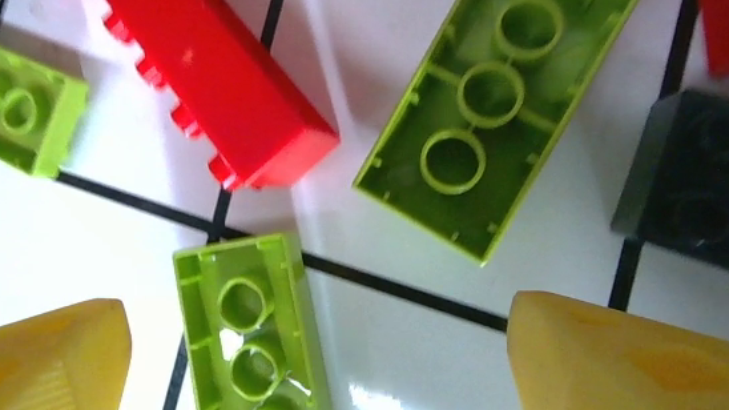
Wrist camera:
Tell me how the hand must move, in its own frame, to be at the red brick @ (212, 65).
left by 0.9 in, up by 1.3 in, forward by 1.7 in

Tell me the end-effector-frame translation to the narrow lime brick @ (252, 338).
left by 0.6 in, down by 1.4 in, forward by 1.2 in

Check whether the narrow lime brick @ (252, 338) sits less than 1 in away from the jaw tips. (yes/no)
no

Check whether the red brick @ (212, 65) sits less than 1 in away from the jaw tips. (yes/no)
no

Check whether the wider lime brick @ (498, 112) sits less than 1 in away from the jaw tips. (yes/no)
no

